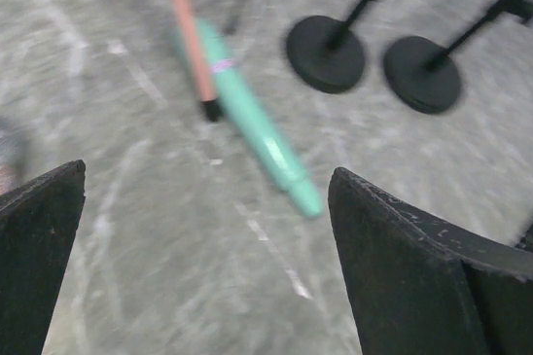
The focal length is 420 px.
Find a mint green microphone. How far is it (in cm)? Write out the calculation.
Location: (242, 107)
Endpoints: (239, 130), (266, 112)
Apparent span = sqrt((266 - 239)**2 + (130 - 112)**2) = 32 px
Physical span ~ 3.1 cm
Depth = focal length * physical span / apparent span = 420 * 3.1 / 32 = 40.7 cm
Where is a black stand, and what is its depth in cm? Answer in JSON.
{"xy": [325, 49], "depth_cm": 50.0}
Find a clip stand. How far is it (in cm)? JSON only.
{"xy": [422, 73], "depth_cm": 52.6}
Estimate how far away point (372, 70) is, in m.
0.526
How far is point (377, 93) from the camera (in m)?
0.510
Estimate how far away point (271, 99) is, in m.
0.466
